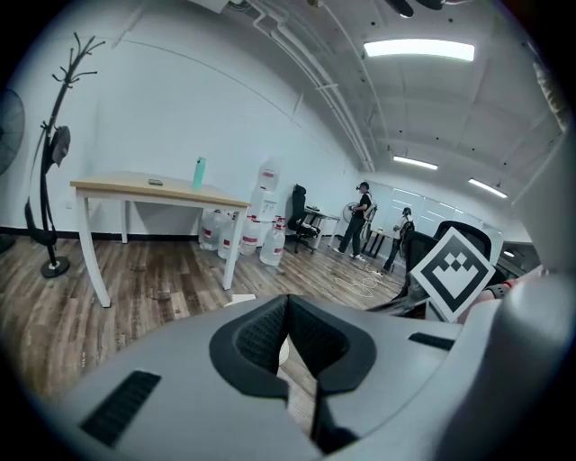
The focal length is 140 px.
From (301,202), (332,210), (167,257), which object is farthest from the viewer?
(332,210)

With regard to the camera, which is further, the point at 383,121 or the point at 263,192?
the point at 383,121

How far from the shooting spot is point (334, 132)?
3.098 meters

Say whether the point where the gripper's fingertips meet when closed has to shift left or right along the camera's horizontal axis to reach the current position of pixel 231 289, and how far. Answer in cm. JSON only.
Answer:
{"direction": "left", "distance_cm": 52.3}

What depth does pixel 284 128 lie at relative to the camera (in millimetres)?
2077

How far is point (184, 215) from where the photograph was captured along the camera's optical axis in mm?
1524

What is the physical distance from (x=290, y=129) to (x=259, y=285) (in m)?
2.545

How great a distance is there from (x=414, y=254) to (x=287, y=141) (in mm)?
2469

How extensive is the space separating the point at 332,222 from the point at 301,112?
11.810 feet

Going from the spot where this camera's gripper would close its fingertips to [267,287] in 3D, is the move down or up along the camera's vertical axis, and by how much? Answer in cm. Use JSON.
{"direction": "down", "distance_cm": 56.8}

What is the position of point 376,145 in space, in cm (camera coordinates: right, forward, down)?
(336.1, 415.4, -313.0)

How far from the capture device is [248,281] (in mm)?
1360

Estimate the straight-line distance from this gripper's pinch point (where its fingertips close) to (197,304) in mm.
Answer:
1150

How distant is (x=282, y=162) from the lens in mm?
2000

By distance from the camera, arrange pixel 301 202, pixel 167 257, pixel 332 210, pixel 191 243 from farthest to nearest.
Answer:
pixel 332 210, pixel 301 202, pixel 191 243, pixel 167 257

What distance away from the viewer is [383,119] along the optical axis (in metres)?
2.180

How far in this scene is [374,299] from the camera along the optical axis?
165.4 centimetres

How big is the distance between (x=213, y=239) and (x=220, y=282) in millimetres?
664

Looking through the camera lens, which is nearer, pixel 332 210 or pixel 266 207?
pixel 266 207

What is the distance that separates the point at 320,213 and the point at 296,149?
1435mm

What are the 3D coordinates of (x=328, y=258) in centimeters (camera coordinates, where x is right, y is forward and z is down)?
(87.6, 277.9, 64.3)

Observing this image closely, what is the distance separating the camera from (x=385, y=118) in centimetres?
285.8

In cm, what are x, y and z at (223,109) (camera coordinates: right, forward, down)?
(-81.1, 132.3, -152.0)

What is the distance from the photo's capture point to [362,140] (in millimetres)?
2974

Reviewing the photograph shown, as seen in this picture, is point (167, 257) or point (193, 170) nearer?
point (167, 257)

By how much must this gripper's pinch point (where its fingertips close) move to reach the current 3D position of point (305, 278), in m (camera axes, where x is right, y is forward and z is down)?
(0.237, 1.662, 0.625)

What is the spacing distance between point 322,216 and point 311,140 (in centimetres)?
168.9
